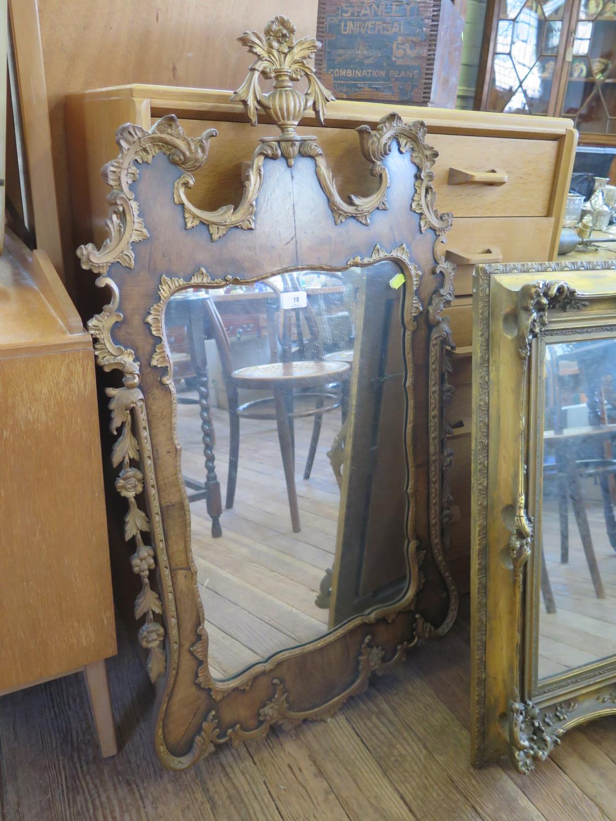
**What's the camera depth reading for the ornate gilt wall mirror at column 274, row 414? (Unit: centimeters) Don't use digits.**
One hundred sixty-two centimetres.

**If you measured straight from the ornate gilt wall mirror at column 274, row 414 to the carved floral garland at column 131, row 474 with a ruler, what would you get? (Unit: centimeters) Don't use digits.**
Twenty-eight centimetres.

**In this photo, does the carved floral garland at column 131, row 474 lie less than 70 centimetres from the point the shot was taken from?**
No.

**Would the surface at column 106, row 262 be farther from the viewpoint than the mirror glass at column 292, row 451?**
No.

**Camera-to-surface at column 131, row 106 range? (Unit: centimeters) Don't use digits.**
One hundred forty-two centimetres.

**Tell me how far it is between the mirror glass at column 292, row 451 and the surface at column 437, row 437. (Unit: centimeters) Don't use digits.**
Twenty-nine centimetres.

